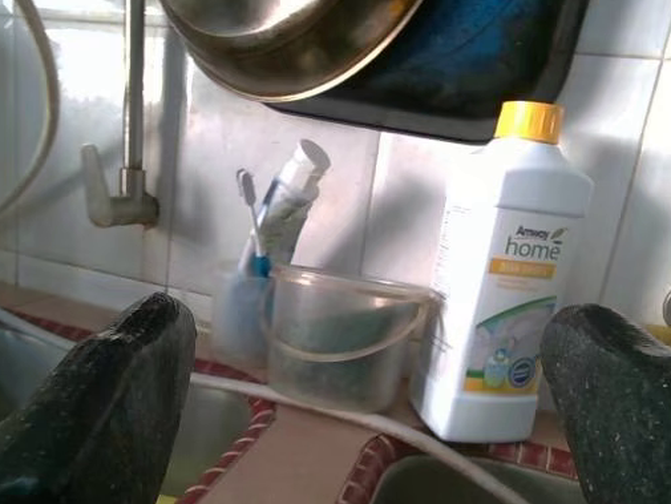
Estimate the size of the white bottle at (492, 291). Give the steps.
Real span ≈ 22.3 cm
Edges: (455, 441), (540, 104)
Span in the image = √((540 - 455)² + (441 - 104)²) = 348 px
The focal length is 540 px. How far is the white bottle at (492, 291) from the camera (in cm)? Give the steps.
Depth = focal length × real span / span in the image = 540 × 22.3 / 348 = 34.6 cm
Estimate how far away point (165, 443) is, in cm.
8.6
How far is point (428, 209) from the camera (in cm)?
43.5
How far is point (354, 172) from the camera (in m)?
0.448
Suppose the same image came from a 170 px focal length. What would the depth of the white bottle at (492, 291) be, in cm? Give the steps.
Depth = focal length × real span / span in the image = 170 × 22.3 / 348 = 10.9 cm
